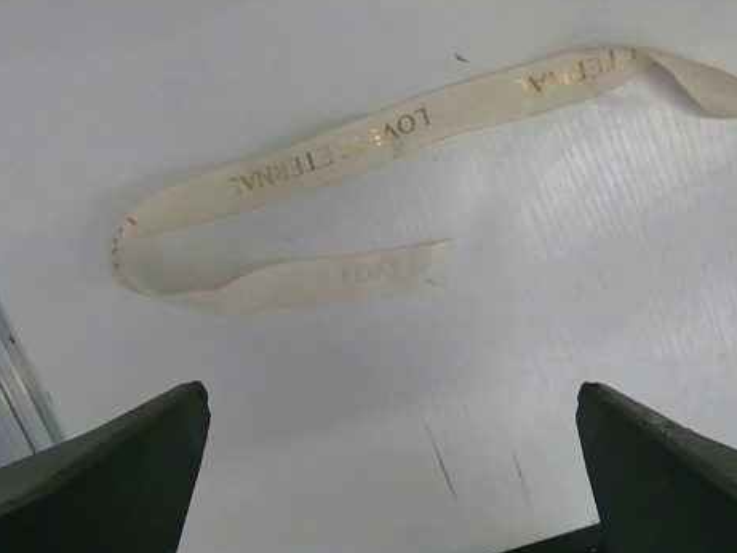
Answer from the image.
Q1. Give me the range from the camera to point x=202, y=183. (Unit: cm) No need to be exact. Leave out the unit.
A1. 34

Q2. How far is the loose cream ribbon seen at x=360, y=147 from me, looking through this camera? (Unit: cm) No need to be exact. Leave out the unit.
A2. 33

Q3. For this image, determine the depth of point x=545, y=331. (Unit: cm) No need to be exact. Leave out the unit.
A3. 33

